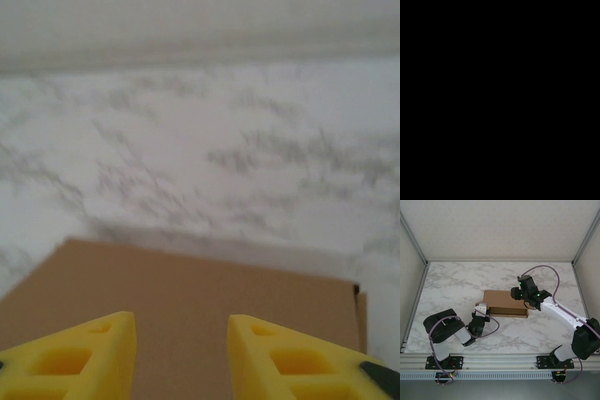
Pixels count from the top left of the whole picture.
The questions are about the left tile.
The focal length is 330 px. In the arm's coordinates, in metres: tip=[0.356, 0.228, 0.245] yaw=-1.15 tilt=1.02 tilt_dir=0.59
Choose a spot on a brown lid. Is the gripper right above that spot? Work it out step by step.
Brown lid: at (188, 283)
Where the gripper would land: (253, 382)
Gap right in the image ~ -0.044 m
Gap up in the image ~ 0.076 m
Image right, in the arm's axes = (cos(yaw), sin(yaw)) = (cos(-1.15), sin(-1.15)) = (0.408, -0.913)
Image up, in the arm's axes = (-sin(yaw), cos(yaw)) = (0.913, 0.408)
Move = gap right * image right + gap up * image up = -0.044 * (0.408, -0.913) + 0.076 * (0.913, 0.408) = (0.051, 0.071) m
New position = tip + move = (0.356, 0.228) + (0.051, 0.071) = (0.407, 0.299) m
Distance to move = sqrt(0.051**2 + 0.071**2) = 0.087 m
Lined up (within 0.02 m)? 0.087 >= 0.02, so no
